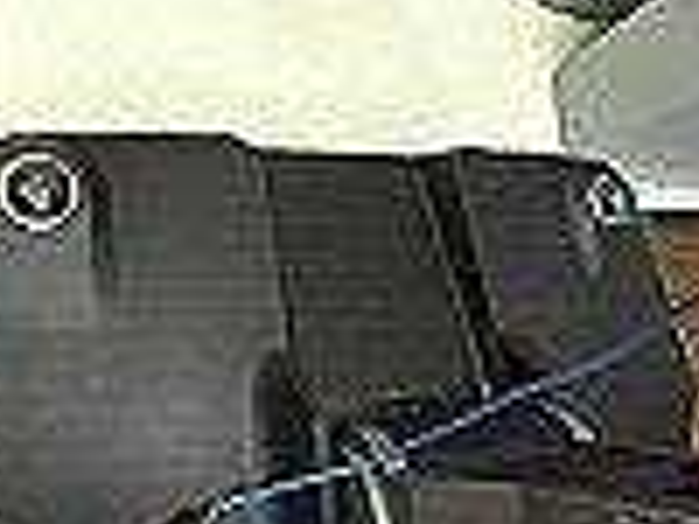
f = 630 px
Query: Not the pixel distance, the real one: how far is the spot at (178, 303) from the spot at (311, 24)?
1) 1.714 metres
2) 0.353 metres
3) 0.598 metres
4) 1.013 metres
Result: 3)
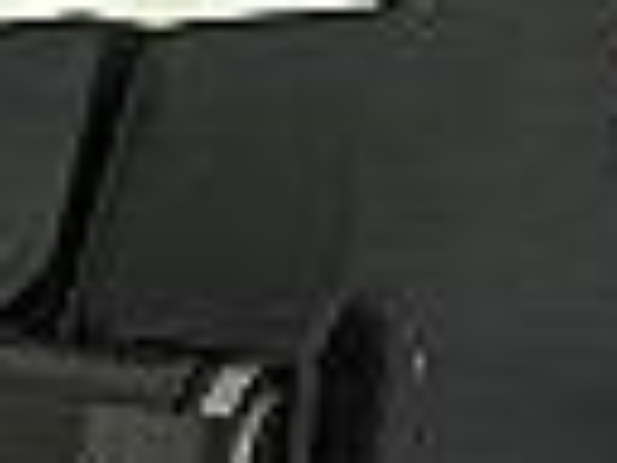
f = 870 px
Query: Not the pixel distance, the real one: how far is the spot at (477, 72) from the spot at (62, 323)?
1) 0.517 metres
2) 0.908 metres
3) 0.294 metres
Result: 3)
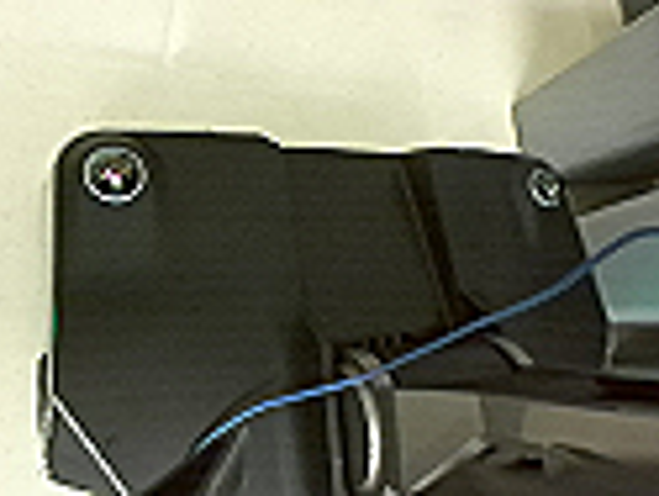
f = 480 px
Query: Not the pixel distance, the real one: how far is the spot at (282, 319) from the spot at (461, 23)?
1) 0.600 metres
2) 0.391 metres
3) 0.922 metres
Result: 3)
